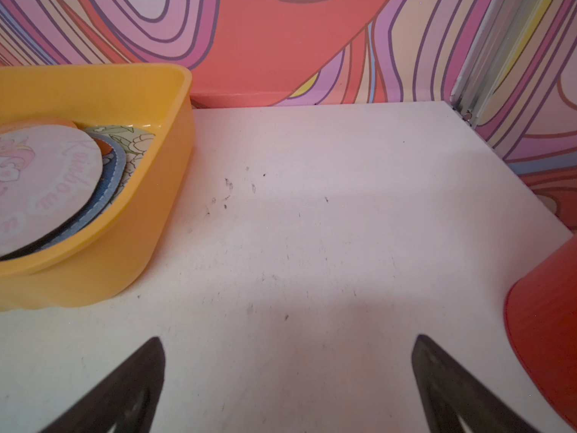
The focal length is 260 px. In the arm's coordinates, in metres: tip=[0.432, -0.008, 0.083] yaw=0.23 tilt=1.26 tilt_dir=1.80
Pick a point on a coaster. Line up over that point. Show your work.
Coaster: pixel (18, 182)
Going straight down, the gripper lands at: (293, 396)
Gap right in the picture ≈ -0.238 m
Gap up in the picture ≈ 0.135 m
Picture right, in the arm's axes = (cos(yaw), sin(yaw)) = (cos(0.23), sin(0.23)) = (0.974, 0.228)
Picture up, in the arm's axes = (-sin(yaw), cos(yaw)) = (-0.228, 0.974)
Move = gap right * picture right + gap up * picture up = -0.238 * (0.974, 0.228) + 0.135 * (-0.228, 0.974) = (-0.263, 0.077) m
New position = tip + move = (0.432, -0.008) + (-0.263, 0.077) = (0.169, 0.069) m
Distance to move = sqrt((-0.263)^2 + 0.077^2) = 0.274 m
Already lined up (within 0.02 m)? 0.274 >= 0.02, so no
